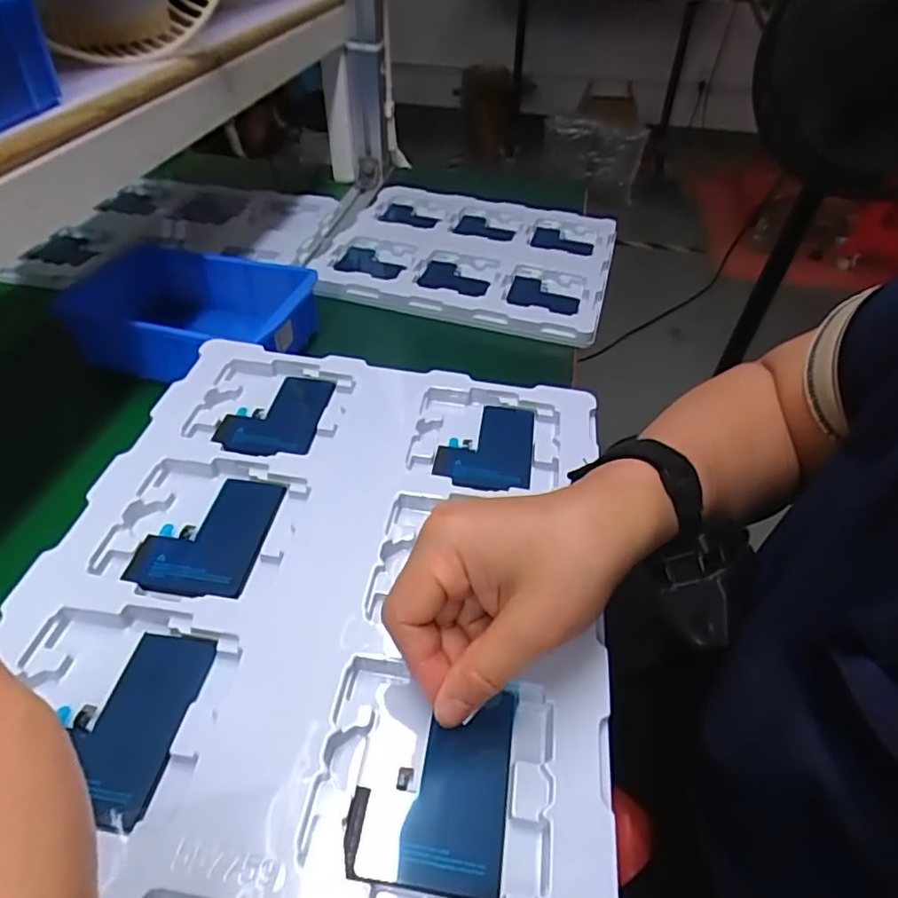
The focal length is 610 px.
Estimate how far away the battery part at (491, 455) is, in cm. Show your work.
Edge pixels: (436, 451), (533, 451)
True size ≈ 6.2 cm
Apparent size = 533 - 436 = 97 px
Distance = focal length * true size / apparent size = 610 * 6.2 / 97 = 39.0 cm
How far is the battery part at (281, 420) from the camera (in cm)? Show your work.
Edge pixels: (212, 439), (334, 384)
True size ≈ 8.8 cm
Apparent size = sqrt((334 - 212)^2 + (439 - 384)^2) = 134 px
Distance = focal length * true size / apparent size = 610 * 8.8 / 134 = 40.1 cm
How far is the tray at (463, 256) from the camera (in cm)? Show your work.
Edge pixels: (310, 262), (600, 315)
True size ≈ 35.2 cm
Apparent size = sqrt((600 - 310)^2 + (315 - 262)^2) = 295 px
Distance = focal length * true size / apparent size = 610 * 35.2 / 295 = 72.8 cm
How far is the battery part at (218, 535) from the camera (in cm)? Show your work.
Edge pixels: (123, 579), (285, 488)
True size ≈ 10.0 cm
Apparent size = sqrt((285 - 123)^2 + (579 - 488)^2) = 186 px
Distance = focal length * true size / apparent size = 610 * 10.0 / 186 = 32.8 cm
